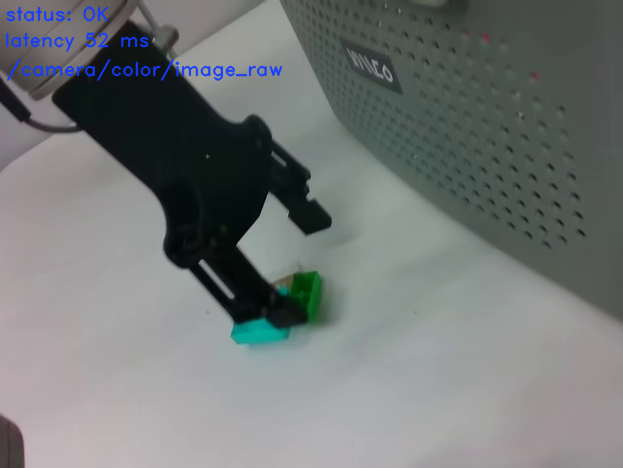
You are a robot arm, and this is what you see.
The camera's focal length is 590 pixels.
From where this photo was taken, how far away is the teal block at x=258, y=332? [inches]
13.2 inches
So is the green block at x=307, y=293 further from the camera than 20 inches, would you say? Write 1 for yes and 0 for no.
0
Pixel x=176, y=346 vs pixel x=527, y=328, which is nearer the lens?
Pixel x=527, y=328
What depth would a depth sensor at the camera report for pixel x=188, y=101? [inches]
10.2 inches
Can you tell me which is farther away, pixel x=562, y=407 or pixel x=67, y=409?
Pixel x=67, y=409
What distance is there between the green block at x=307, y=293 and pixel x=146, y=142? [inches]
5.3 inches
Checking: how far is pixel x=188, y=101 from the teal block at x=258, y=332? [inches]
5.4 inches
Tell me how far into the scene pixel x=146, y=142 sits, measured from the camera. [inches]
10.2 inches
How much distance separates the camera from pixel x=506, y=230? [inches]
11.4 inches
